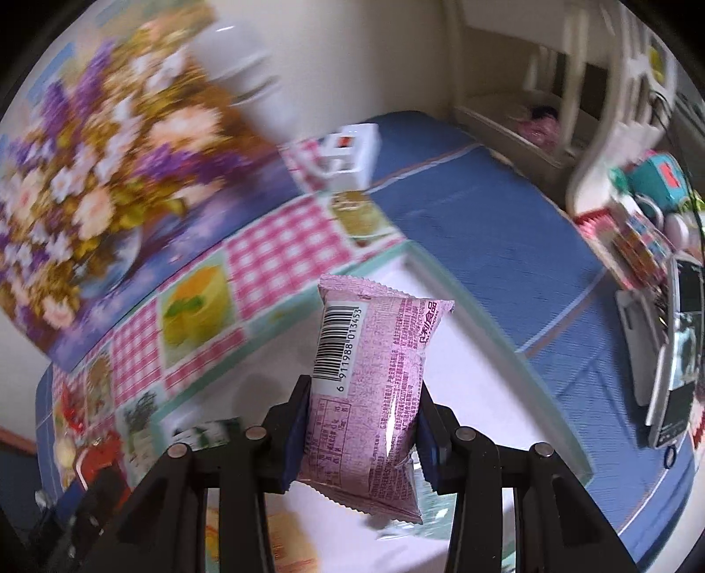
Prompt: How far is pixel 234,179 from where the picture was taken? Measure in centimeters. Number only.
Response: 25.5

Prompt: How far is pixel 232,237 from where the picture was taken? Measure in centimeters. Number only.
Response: 29.5

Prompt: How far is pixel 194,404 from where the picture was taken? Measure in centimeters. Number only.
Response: 20.4

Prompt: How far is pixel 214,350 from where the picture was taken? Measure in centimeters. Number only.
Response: 23.3

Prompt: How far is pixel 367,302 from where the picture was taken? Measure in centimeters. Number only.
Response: 10.9

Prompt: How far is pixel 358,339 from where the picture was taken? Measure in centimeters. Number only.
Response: 10.0

